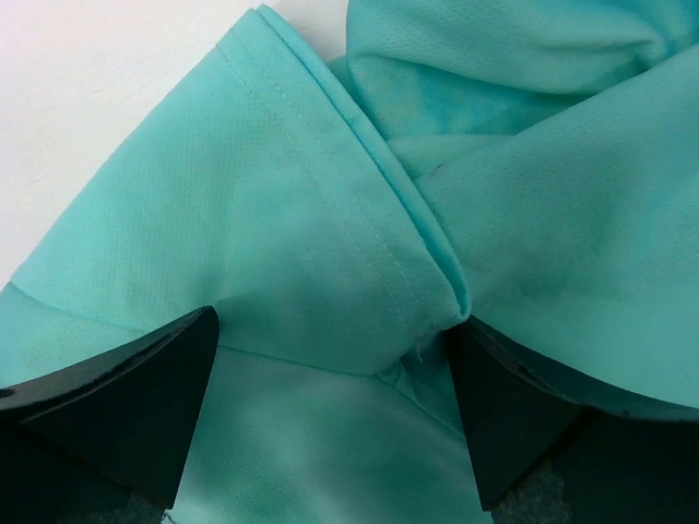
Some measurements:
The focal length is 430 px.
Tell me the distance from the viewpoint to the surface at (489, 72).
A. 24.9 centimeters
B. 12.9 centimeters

B

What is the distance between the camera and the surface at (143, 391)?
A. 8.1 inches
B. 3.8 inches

B

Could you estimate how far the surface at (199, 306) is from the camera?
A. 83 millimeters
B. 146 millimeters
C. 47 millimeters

B

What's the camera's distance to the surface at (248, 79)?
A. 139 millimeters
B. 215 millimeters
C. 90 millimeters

A

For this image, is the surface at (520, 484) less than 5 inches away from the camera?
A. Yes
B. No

A

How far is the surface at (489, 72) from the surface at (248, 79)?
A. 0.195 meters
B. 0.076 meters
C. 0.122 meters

B

